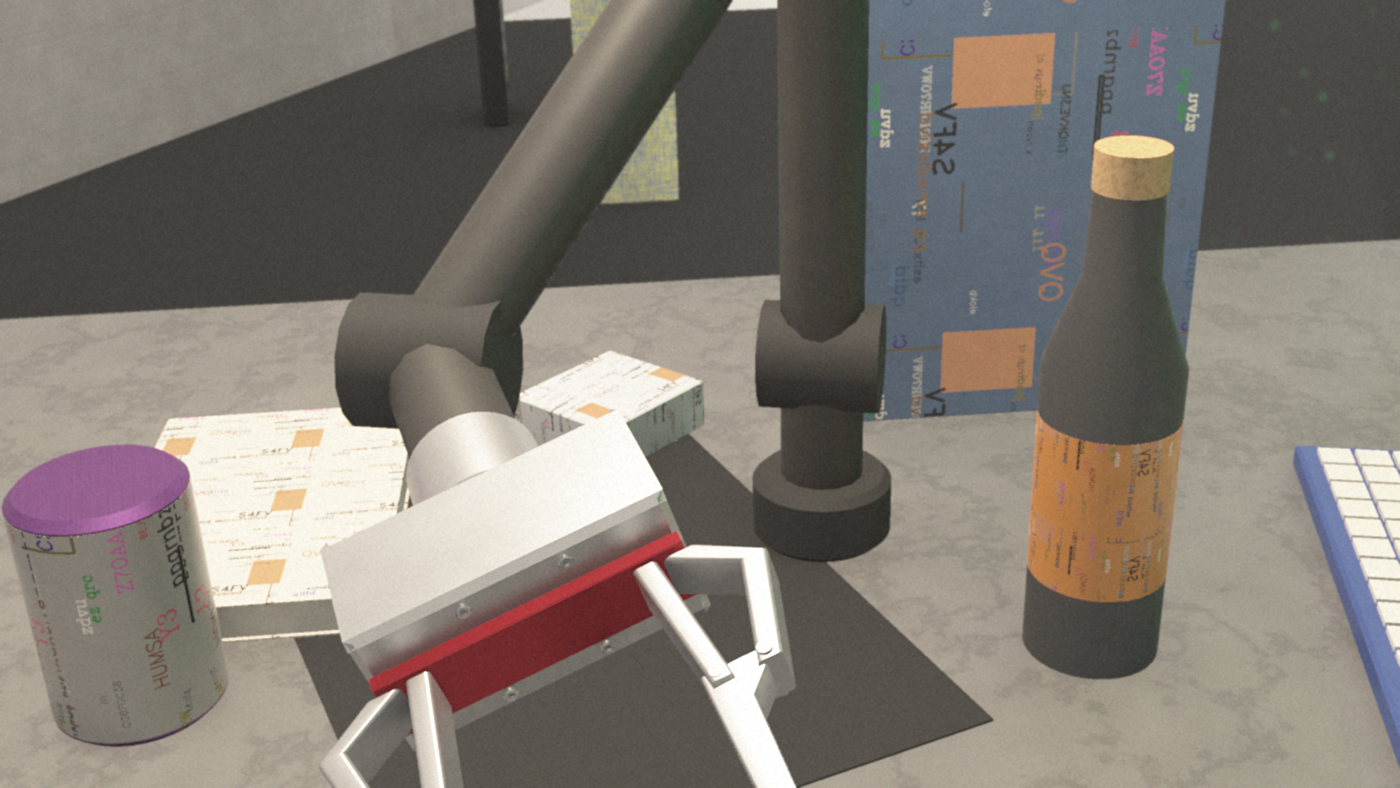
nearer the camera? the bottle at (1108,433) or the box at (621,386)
the bottle

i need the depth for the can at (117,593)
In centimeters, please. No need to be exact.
63cm

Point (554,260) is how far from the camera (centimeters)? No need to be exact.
61cm

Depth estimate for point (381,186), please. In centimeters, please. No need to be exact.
352cm

